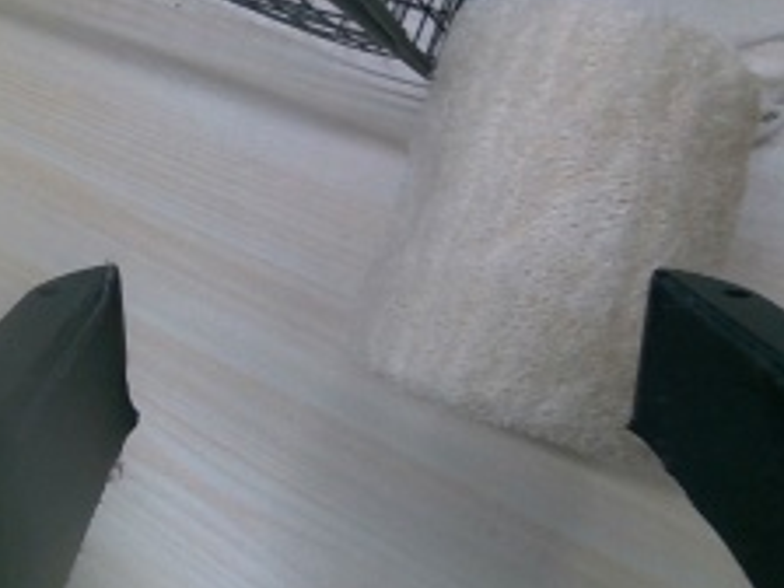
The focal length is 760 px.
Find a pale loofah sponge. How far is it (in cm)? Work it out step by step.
Pixel: (586, 141)
Endpoints: (494, 422), (633, 7)
Apparent span = sqrt((633 - 494)^2 + (422 - 7)^2) = 438 px
Physical span ≈ 7.5 cm
Depth = focal length * physical span / apparent span = 760 * 7.5 / 438 = 13.0 cm
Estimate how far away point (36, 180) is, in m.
0.25
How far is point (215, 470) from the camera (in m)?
0.22
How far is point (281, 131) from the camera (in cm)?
21.2
